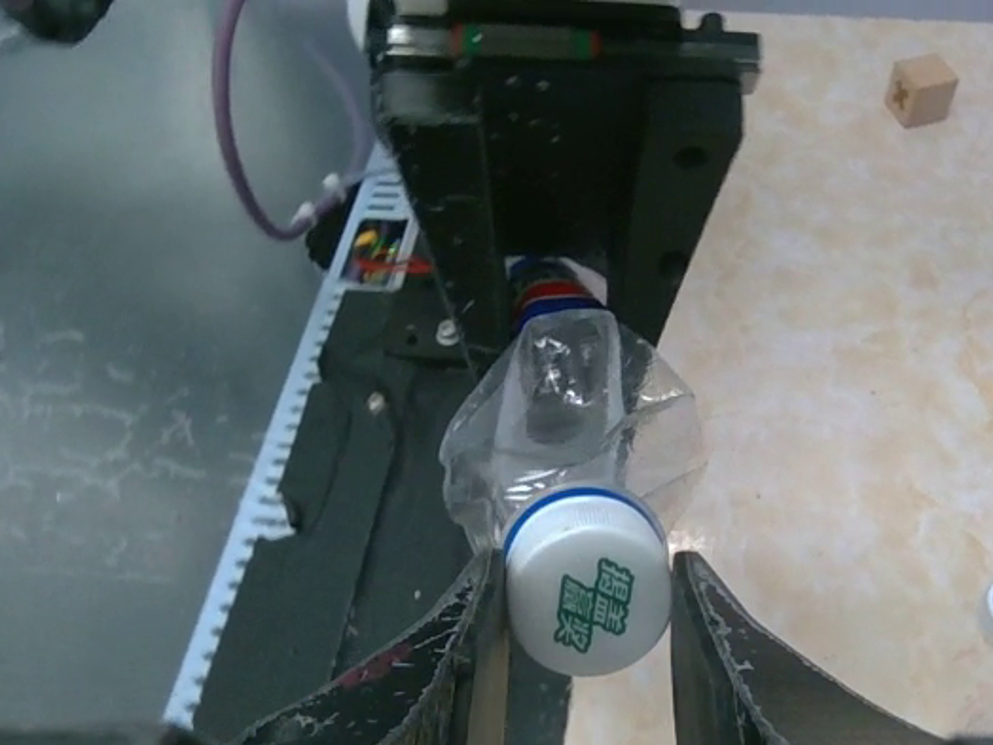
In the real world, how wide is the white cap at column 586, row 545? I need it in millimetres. about 27 millimetres
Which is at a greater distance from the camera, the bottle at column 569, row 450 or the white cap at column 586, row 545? the bottle
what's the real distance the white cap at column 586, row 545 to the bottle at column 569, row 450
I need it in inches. about 1.9 inches
